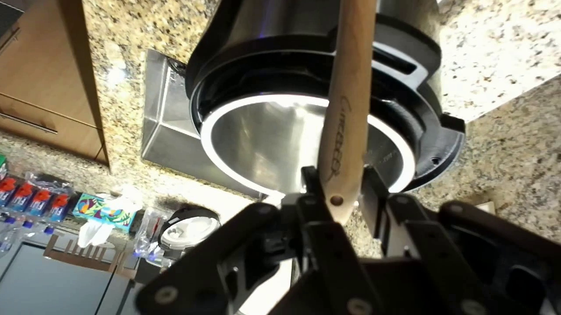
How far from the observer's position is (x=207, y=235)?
4.211 feet

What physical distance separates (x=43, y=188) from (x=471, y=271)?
1.590 metres

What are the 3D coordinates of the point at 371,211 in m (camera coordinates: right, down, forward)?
(0.040, 0.024, 0.145)

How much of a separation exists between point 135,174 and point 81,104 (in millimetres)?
376

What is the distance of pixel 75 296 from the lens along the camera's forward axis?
416.9 centimetres

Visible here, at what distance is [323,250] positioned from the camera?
0.300 feet

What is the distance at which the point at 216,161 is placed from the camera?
0.343 metres

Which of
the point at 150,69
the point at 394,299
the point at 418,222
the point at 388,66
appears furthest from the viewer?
the point at 150,69

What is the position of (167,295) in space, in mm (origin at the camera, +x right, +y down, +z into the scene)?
(-29, 34, 81)

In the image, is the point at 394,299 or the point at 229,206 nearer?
the point at 394,299

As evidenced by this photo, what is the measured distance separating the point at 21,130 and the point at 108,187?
0.332 m

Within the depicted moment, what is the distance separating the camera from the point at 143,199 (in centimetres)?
126.6

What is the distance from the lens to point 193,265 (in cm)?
9.1

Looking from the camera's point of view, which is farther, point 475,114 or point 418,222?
point 475,114

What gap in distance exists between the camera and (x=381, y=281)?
0.287ft

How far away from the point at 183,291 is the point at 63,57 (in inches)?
57.41

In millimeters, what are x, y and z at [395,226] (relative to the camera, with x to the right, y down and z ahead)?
(40, 24, 115)

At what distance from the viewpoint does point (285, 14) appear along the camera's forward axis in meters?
0.245

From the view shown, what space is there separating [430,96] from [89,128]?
1218 mm

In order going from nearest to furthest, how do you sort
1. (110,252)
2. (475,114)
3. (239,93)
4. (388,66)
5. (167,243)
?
(388,66) → (239,93) → (475,114) → (167,243) → (110,252)

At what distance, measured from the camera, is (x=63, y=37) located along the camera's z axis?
4.123 feet

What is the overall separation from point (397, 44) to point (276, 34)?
8.5cm

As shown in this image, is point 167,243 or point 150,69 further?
point 167,243
